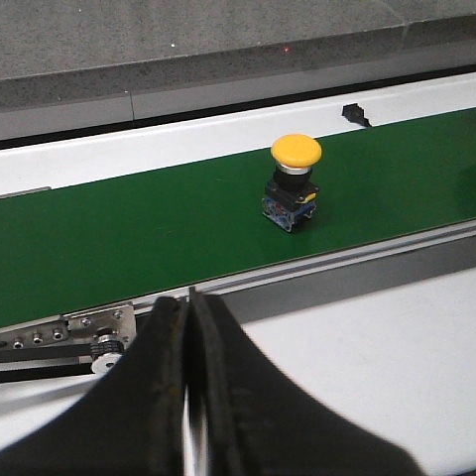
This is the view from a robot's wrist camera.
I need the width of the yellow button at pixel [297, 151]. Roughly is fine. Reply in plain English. To grasp the yellow button at pixel [297, 151], the gripper must open about 4 cm.
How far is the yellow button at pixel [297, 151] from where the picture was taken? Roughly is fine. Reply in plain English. In this image, the depth of the yellow button at pixel [297, 151] is roughly 37 cm.
